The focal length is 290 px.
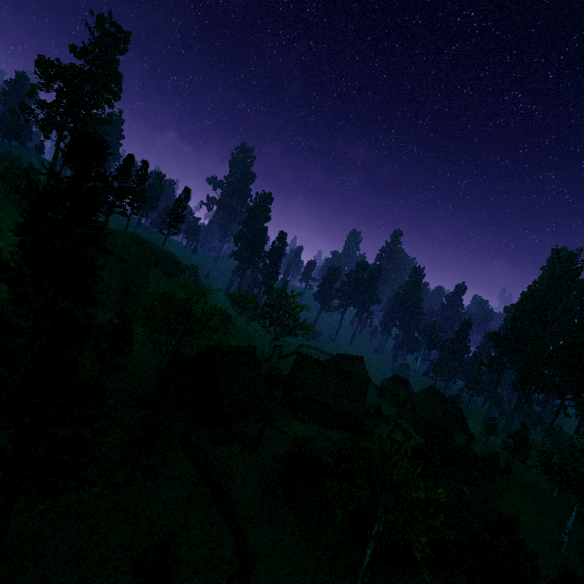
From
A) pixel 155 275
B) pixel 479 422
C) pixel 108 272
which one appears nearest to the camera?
pixel 108 272

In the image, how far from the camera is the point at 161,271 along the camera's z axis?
6694cm

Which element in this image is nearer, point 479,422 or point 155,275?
point 155,275

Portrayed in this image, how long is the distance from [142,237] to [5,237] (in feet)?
80.2

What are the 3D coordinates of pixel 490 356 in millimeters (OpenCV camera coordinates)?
(51359, 16647, 75562)

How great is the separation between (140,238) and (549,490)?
8974 cm

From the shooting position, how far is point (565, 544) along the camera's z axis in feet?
111

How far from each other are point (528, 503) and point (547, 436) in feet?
119

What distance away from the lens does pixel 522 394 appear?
7031 cm

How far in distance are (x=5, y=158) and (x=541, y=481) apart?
139 meters

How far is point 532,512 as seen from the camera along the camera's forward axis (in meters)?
40.8

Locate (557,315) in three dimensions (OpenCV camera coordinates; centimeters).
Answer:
(7231, 633, 7938)

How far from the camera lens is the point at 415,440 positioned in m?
51.9

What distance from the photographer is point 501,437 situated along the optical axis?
228 feet

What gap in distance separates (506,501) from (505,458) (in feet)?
69.2

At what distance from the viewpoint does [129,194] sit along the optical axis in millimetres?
64562

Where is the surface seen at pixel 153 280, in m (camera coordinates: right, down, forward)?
(-30.66, -2.53, 64.75)

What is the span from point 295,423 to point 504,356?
65.7 metres

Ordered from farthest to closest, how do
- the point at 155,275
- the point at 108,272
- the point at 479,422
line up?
the point at 479,422 > the point at 155,275 > the point at 108,272

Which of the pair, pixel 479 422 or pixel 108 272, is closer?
pixel 108 272

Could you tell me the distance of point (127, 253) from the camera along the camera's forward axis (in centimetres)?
5931

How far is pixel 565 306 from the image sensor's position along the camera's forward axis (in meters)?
78.6
